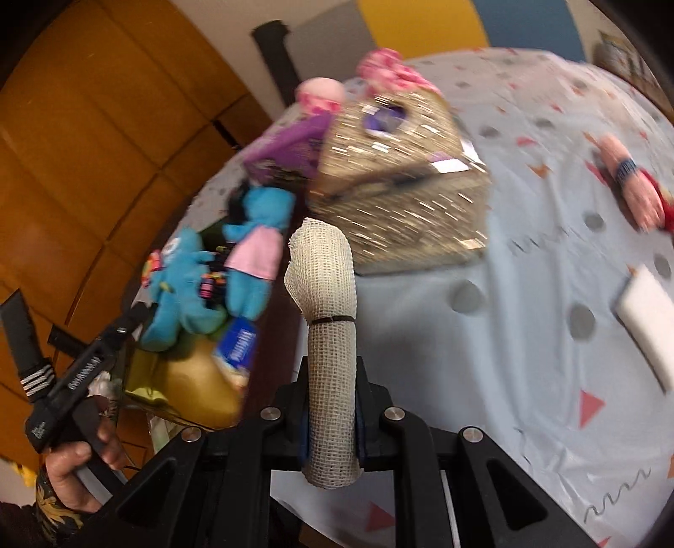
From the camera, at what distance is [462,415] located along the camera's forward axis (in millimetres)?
135

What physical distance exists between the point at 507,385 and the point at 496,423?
0.026 metres

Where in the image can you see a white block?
(645, 321)

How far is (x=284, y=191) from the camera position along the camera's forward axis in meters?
0.269

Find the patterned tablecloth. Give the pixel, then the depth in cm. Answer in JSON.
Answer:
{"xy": [485, 380], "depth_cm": 14.0}

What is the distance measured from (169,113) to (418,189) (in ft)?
4.242

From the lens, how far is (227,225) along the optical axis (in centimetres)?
24.3

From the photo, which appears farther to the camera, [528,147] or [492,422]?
[528,147]

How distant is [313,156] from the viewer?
256 millimetres

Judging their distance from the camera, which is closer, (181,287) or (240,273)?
(240,273)

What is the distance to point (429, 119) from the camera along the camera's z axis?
0.144 meters

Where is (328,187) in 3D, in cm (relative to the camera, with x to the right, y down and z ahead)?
(-0.2, -6.9, 15.7)

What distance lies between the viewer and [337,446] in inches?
2.84

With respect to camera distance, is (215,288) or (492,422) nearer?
(492,422)

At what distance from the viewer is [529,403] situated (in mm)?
117

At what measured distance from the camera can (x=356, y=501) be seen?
0.132 meters

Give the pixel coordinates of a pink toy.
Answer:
(632,186)

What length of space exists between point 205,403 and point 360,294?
20.3 cm

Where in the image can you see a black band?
(332, 320)

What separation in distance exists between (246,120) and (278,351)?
1.469 metres

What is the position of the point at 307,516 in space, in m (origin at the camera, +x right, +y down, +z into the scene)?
(-0.018, 0.164, 0.138)
